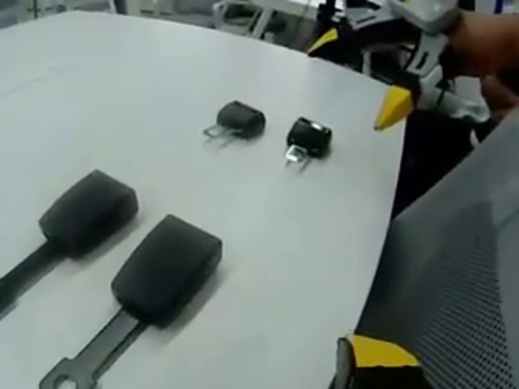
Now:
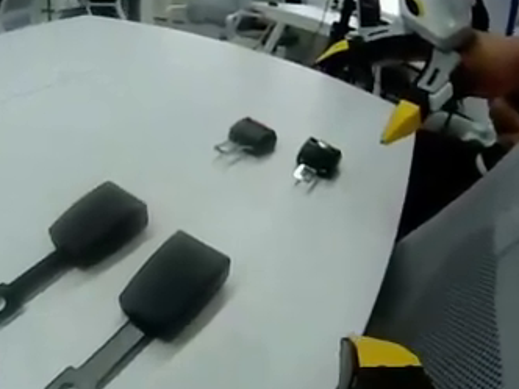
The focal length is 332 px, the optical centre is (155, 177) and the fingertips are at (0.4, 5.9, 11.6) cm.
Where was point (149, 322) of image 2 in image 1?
[142, 310]
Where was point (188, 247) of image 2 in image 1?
[178, 231]
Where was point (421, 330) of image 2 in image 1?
[421, 309]
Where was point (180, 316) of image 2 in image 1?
[173, 303]
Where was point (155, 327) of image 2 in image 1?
[149, 315]
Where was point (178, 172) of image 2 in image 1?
[167, 158]
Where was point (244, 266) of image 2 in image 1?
[237, 248]
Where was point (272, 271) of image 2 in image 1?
[266, 252]
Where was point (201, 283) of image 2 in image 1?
[193, 268]
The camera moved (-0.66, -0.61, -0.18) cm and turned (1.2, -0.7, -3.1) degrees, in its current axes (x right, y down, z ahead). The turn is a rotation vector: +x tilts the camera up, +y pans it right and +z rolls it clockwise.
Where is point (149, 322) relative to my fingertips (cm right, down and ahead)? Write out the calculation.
In image 1: (142, 310)
Lens distortion: too large to triangulate
Estimated depth ≈ 19.8 cm
Right of the camera ≈ -0.4 cm
Down from the camera ≈ 9.3 cm
From the fingertips = (right, down, depth) - fingertips = (-0.4, 9.3, 19.8) - (0.4, 5.9, 11.6) = (-0.8, 3.4, 8.2) cm
Between the fingers? no
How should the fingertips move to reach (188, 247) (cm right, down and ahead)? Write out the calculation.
In image 1: (178, 231)
Lens distortion: small
With the camera's turn undone = (178, 231) rotated by (-1.2, 0.7, 3.1) degrees = (179, 239)
Disparity in x = 179 - 188 = -9 px, too small to triangulate
Estimated depth ≈ 23.4 cm
Right of the camera ≈ 2.4 cm
Down from the camera ≈ 5.1 cm
From the fingertips = (right, down, depth) - fingertips = (2.4, 5.1, 23.4) - (0.4, 5.9, 11.6) = (2.0, -0.8, 11.8) cm
Between the fingers? no
